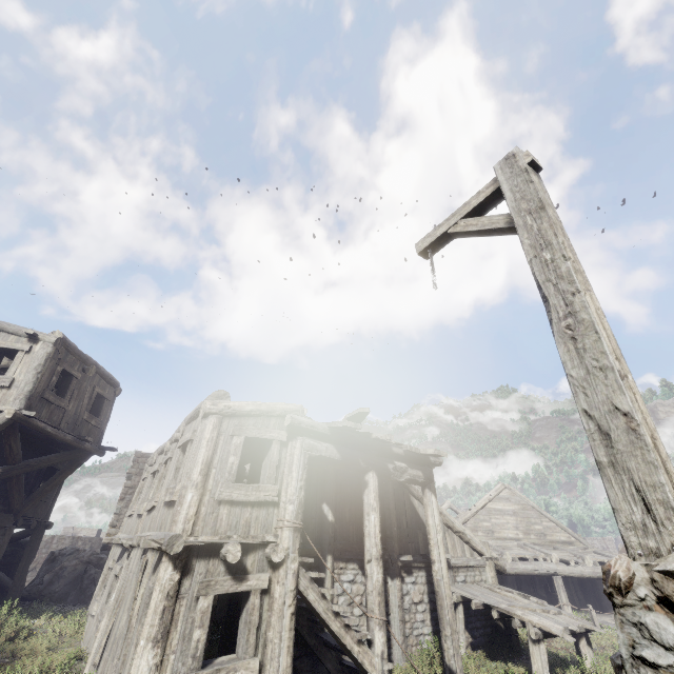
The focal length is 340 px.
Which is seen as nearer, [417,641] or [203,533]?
[203,533]

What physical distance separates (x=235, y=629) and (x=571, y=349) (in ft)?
29.6

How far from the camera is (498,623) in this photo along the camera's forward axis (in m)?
11.7

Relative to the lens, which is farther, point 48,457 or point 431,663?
point 48,457

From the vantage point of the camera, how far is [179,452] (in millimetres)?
8203

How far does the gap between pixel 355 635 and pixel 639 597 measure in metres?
7.27

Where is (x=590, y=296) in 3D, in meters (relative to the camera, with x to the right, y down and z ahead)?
(1.89, -0.30, 2.51)

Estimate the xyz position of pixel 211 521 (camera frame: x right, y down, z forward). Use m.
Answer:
(-2.44, 3.58, 6.53)

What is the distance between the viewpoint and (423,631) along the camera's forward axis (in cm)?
1014

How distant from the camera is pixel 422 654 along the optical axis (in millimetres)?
8875

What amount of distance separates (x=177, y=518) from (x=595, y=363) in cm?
694

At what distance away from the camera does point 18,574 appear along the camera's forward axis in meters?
13.8

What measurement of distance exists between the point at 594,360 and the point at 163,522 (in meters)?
8.27

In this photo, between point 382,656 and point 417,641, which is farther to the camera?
point 417,641

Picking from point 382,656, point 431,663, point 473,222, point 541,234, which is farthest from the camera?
point 431,663

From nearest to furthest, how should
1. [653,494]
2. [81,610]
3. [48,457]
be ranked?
[653,494]
[48,457]
[81,610]

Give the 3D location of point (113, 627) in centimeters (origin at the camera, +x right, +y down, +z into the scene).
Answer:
(-486, 630, 731)

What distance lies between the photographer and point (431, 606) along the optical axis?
35.0ft

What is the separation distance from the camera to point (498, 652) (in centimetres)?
1044

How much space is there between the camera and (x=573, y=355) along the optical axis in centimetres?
235

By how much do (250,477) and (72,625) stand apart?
7.89 meters

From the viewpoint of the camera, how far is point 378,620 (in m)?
7.26

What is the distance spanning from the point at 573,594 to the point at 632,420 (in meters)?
22.8
